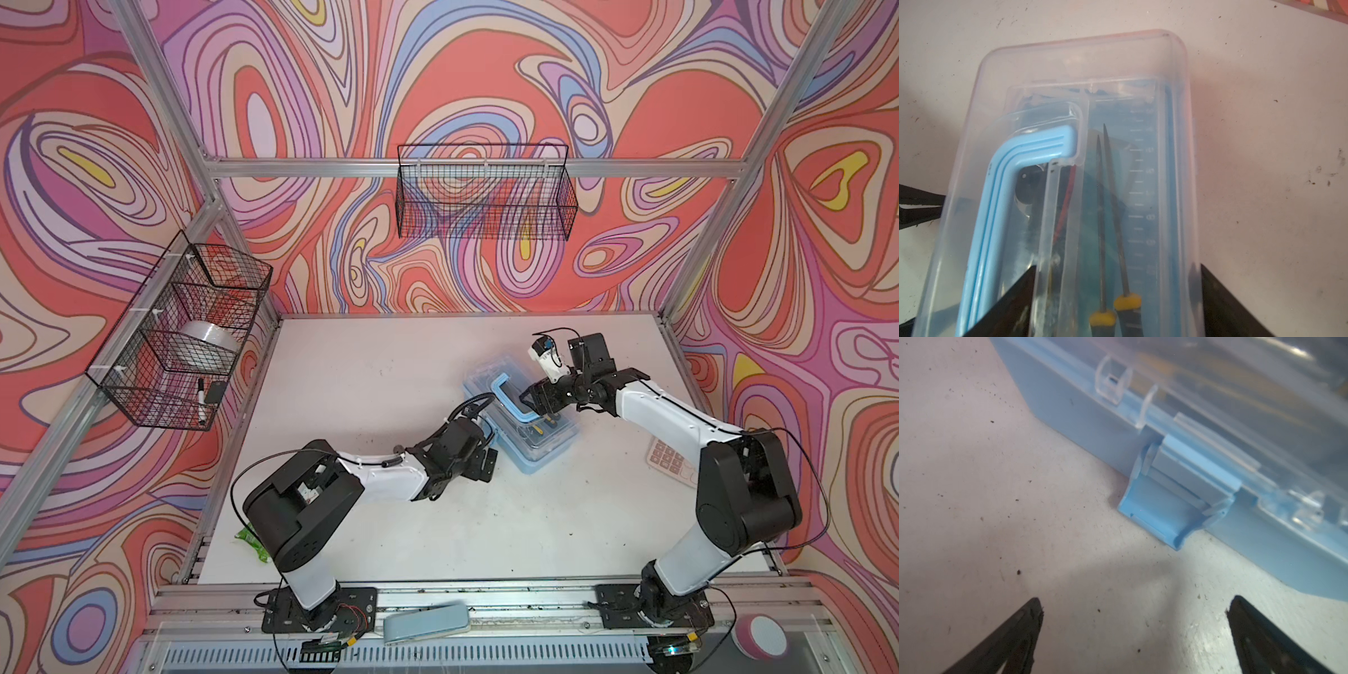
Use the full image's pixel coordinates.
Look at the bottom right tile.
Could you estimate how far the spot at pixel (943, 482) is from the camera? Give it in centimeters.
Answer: Somewhere near 13 cm.
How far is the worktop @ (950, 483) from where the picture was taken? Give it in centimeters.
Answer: Maybe 13 cm.
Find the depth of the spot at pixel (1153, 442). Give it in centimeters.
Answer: Approximately 8 cm.
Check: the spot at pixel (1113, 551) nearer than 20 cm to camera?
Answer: Yep
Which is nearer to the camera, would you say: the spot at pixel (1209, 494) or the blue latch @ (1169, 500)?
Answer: It looks like the spot at pixel (1209, 494) is nearer.
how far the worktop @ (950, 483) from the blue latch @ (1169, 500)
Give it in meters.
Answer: Just about 0.14 m.
